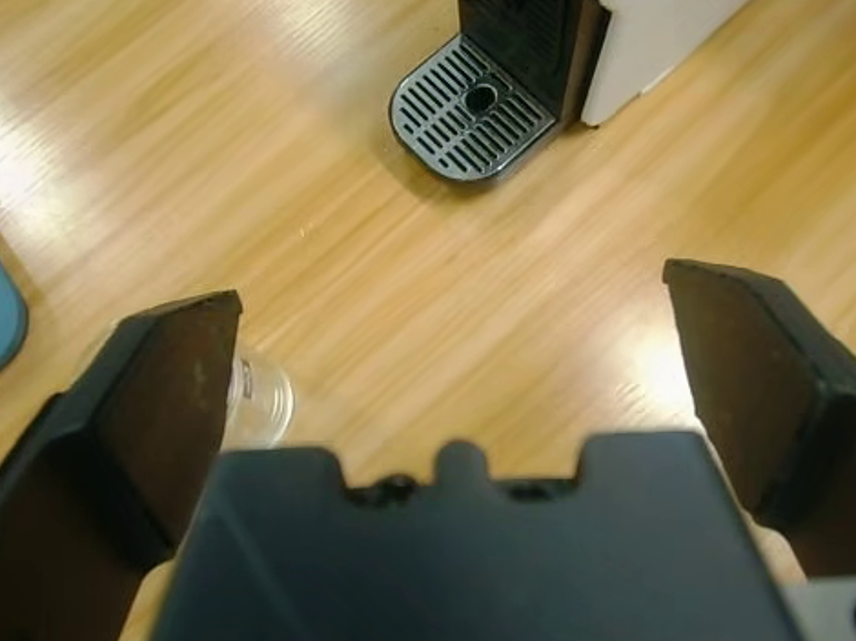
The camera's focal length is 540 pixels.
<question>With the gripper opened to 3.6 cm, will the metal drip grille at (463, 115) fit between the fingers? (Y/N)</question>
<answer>N.</answer>
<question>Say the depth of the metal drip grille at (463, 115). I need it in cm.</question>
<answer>31.7 cm.</answer>
